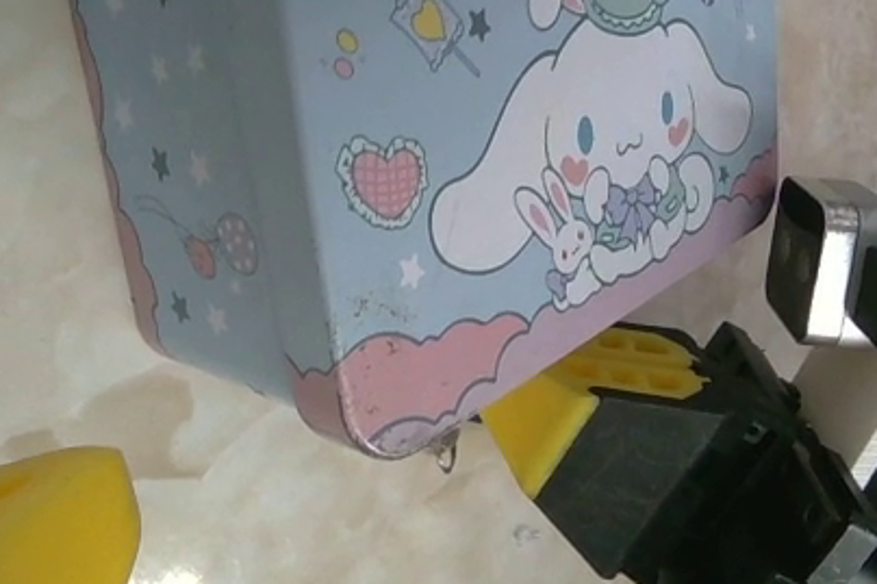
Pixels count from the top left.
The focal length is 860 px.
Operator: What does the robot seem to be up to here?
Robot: Handling a decorated box
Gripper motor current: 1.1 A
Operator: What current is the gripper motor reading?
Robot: The gripper motor current reads 1.1 A.
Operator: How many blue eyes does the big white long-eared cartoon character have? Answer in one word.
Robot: Two
Operator: Does reaching the tin @ (x=433, y=27) mean moving the hand left or right?
Robot: Left.
Operator: What forward advance puts the fingertips level with the tin @ (x=433, y=27)?
Robot: Approx. 75 mm.
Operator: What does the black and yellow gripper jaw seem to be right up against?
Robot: It seems to be right up against a pale blue box with cartoon pictures on it.
